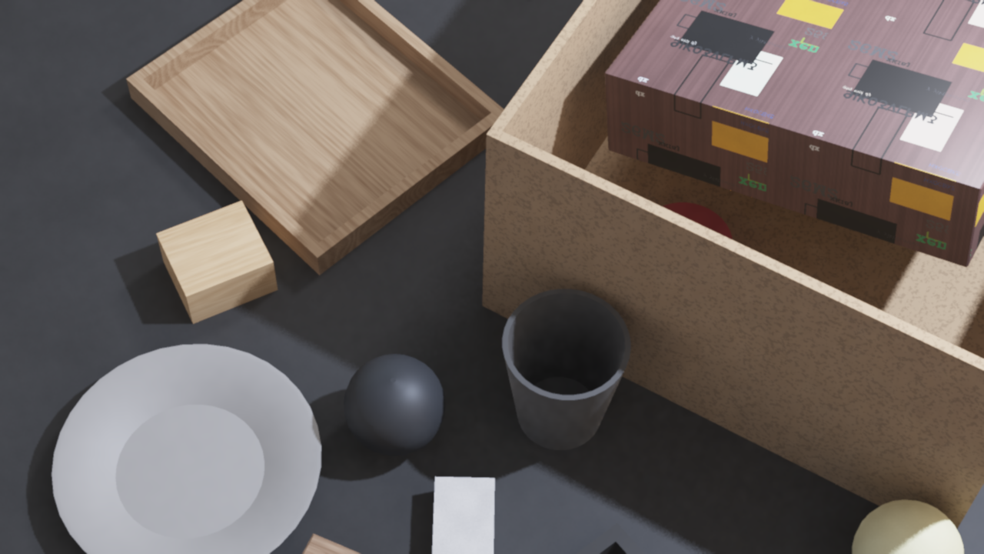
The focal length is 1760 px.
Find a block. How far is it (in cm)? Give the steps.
Position in the image: (217, 261)
Edge pixels: (172, 279), (263, 243)
Apparent size = √((263 − 172)² + (279 − 243)²) = 98 px
Real size ≈ 5.7 cm
Distance = focal length × real size ÷ apparent size = 1760 × 5.7 ÷ 98 = 102.4 cm
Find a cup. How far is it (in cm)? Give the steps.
Position in the image: (564, 362)
Edge pixels: (525, 433), (590, 293)
Apparent size = √((590 − 525)² + (433 − 293)²) = 154 px
Real size ≈ 9.0 cm
Distance = focal length × real size ÷ apparent size = 1760 × 9.0 ÷ 154 = 102.9 cm
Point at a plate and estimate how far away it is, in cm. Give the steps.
Position in the image: (187, 456)
Edge pixels: (55, 448), (320, 448)
Apparent size = 320 − 55 = 265 px
Real size ≈ 14.7 cm
Distance = focal length × real size ÷ apparent size = 1760 × 14.7 ÷ 265 = 97.6 cm
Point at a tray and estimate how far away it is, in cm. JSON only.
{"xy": [317, 116], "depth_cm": 112.0}
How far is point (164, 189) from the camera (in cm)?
109.1
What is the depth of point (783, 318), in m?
0.89
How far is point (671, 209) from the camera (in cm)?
106.3
